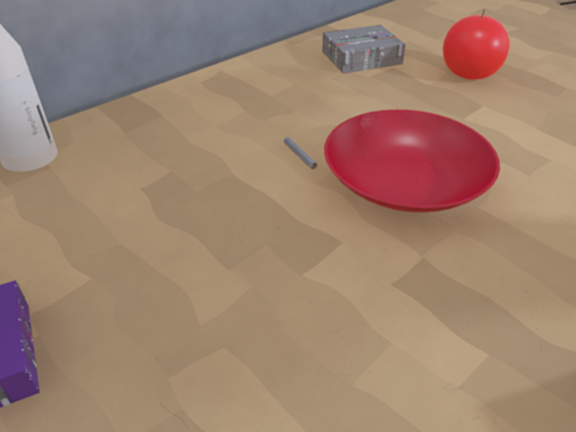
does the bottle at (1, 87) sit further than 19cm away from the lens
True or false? True.
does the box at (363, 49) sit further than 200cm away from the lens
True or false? False.
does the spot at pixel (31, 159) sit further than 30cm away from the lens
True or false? True.
